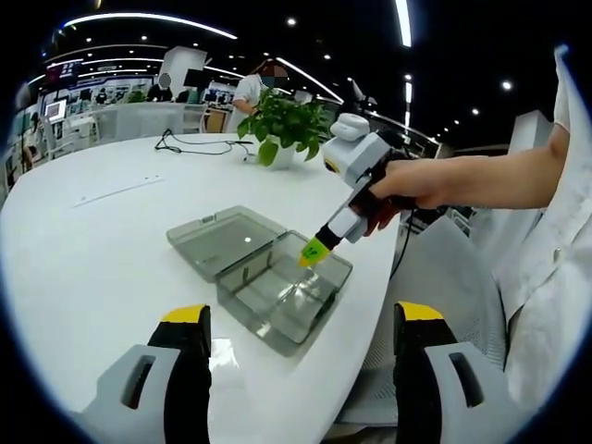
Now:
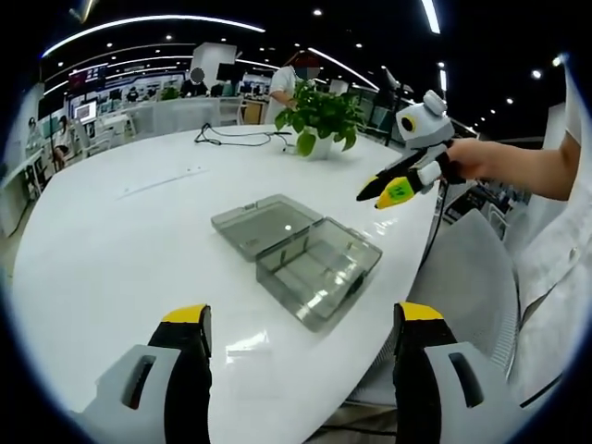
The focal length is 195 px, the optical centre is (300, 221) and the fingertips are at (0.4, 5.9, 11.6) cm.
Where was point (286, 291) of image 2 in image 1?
[251, 315]
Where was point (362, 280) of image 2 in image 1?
[334, 298]
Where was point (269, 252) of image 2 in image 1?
[230, 270]
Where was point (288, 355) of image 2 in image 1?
[262, 383]
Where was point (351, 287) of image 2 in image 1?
[323, 306]
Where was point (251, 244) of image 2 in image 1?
[210, 262]
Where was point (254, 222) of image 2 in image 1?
[213, 236]
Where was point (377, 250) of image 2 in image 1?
[347, 264]
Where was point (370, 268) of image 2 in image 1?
[341, 284]
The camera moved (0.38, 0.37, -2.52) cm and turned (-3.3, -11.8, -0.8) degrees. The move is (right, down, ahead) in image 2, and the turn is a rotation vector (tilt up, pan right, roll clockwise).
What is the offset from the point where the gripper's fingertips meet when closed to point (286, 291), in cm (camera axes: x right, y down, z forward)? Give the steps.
Match in image 1: (251, 315)
Lens distortion: too large to triangulate
Estimated depth ≈ 20.5 cm
Right of the camera ≈ -1.6 cm
Down from the camera ≈ 7.8 cm
From the fingertips = (right, down, depth) - fingertips = (-1.6, 7.8, 20.5) - (0.4, 5.9, 11.6) = (-2.0, 1.9, 8.9) cm
If I closed now, would that point be between the fingertips? no
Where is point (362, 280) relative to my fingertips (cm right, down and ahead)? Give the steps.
Match in image 1: (334, 298)
Lens distortion: too large to triangulate
Estimated depth ≈ 24.0 cm
Right of the camera ≈ 8.1 cm
Down from the camera ≈ 7.9 cm
From the fingertips = (right, down, depth) - fingertips = (8.1, 7.9, 24.0) - (0.4, 5.9, 11.6) = (7.7, 2.0, 12.4) cm
If I closed now, would that point be between the fingertips? no
